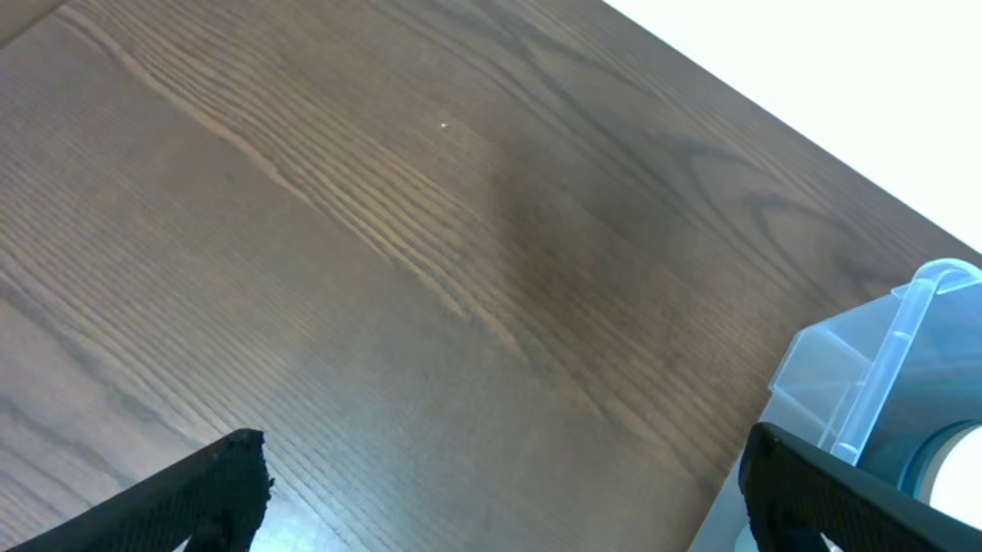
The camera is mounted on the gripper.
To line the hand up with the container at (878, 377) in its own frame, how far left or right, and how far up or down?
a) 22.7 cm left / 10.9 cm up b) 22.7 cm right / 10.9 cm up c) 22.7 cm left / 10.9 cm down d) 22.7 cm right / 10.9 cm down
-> d
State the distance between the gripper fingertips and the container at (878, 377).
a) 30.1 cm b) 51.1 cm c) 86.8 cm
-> a
